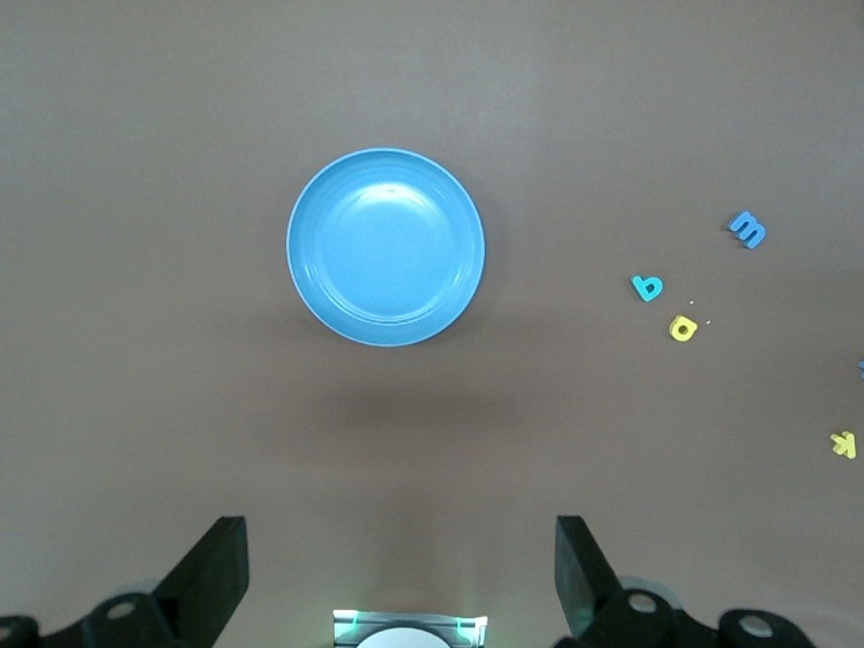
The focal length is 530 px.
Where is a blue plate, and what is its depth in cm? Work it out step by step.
Pixel: (385, 246)
Opposite edges: (286, 247), (483, 247)
Apparent size = 483 - 286 = 197 px
Real size ≈ 19.7 cm
Distance = focal length × real size / apparent size = 530 × 19.7 / 197 = 53.0 cm
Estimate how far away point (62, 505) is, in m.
0.617
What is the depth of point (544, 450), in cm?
60.6
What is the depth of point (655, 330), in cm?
57.3
